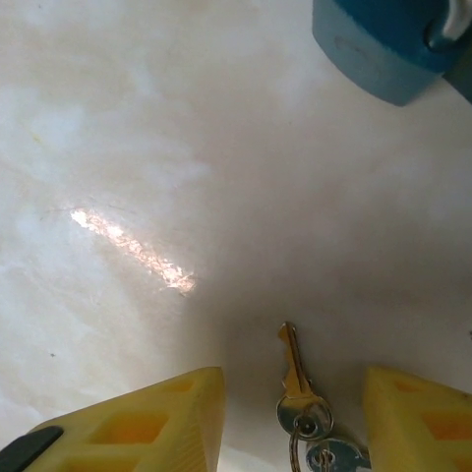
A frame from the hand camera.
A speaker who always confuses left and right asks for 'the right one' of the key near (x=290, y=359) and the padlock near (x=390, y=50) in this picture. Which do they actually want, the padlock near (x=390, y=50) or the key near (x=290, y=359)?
The key
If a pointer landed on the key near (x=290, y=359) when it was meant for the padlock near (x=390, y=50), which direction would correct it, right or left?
Right
